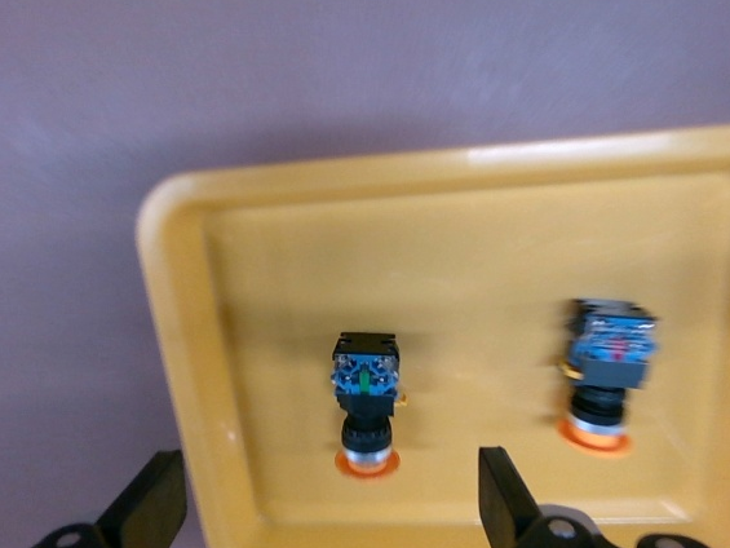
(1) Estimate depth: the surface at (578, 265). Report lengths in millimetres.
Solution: 272 millimetres.
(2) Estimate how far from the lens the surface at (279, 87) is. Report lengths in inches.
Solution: 10.2 inches.
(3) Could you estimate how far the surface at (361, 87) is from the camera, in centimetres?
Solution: 25.4 centimetres.
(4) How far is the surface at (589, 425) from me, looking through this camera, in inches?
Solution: 10.5 inches.
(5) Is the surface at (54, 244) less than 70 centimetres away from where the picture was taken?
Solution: Yes.
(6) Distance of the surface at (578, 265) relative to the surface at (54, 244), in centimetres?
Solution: 30.4 centimetres.
